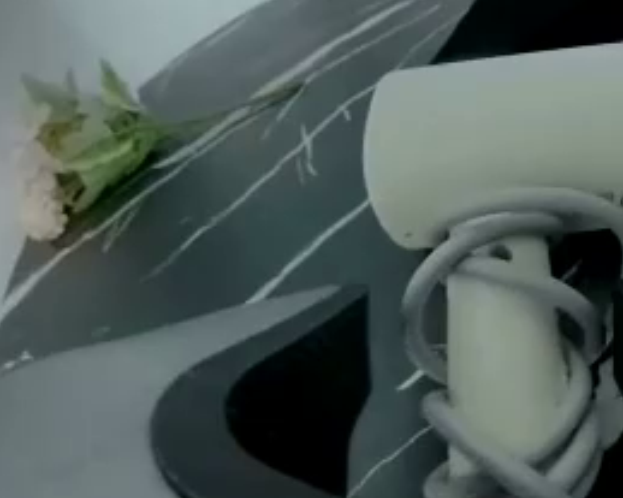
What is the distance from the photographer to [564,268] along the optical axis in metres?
0.125

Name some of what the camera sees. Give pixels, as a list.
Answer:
- handle (503,362)

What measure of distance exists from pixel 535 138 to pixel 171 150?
296 mm

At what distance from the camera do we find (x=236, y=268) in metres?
0.214

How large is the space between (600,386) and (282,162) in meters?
0.207

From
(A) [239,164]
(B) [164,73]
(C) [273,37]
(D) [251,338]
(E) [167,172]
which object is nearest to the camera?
(D) [251,338]

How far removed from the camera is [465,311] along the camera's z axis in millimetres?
90

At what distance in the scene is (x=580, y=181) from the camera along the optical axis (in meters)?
0.085

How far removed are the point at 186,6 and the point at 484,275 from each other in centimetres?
59.6

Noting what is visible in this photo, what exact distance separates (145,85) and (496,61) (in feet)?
1.509

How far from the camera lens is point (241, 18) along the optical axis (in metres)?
0.463

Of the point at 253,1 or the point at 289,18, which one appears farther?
the point at 253,1

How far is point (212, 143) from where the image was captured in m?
0.295

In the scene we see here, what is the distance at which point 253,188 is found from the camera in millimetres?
241

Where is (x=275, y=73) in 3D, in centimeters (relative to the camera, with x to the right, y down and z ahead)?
(-4.1, -15.1, 31.8)

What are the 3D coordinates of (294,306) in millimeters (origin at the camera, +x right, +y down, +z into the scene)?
(-4, 12, 83)

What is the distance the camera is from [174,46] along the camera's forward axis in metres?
0.495

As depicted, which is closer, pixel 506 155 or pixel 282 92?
pixel 506 155
